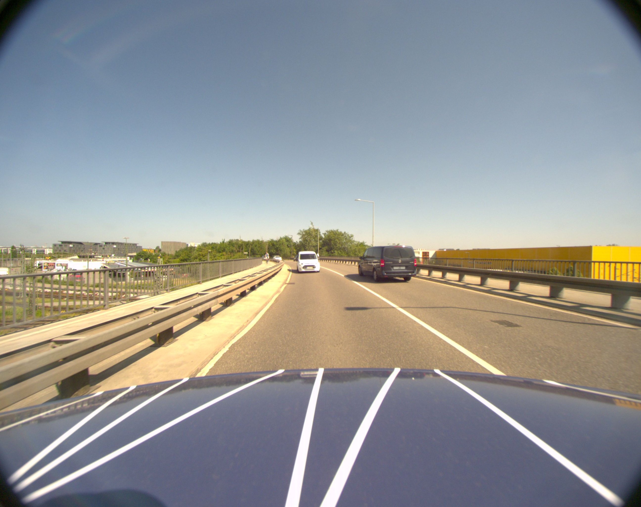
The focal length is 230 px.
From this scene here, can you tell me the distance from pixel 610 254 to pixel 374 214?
9515 centimetres

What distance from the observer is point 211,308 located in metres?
4.60

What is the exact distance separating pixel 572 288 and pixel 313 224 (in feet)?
204

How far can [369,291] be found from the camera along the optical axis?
949 centimetres

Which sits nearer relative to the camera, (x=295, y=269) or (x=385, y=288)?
(x=385, y=288)

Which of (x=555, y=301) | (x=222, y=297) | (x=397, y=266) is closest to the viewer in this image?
(x=222, y=297)

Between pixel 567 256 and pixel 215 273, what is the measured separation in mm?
113892

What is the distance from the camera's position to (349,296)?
8.53m

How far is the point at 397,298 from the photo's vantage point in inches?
314

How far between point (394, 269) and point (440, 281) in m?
3.68

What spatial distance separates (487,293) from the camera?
805 centimetres

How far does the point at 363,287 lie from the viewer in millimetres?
10654

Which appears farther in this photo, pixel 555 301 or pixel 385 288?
pixel 385 288

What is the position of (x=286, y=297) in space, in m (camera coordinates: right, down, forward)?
(-1.36, 1.60, 8.65)

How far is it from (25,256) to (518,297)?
78.3 metres

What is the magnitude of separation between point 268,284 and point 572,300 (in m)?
11.2

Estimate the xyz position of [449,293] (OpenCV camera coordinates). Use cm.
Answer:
(492, 143, 868)

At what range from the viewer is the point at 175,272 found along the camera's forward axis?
835cm

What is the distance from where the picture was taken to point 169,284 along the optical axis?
7.98 m

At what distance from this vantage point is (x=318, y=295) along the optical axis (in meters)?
9.03

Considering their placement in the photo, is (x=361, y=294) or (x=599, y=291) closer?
(x=599, y=291)

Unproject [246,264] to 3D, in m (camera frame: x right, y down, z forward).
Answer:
(-6.28, 0.69, 18.85)

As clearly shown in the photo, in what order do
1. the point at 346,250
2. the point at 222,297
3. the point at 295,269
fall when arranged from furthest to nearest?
the point at 346,250 → the point at 295,269 → the point at 222,297
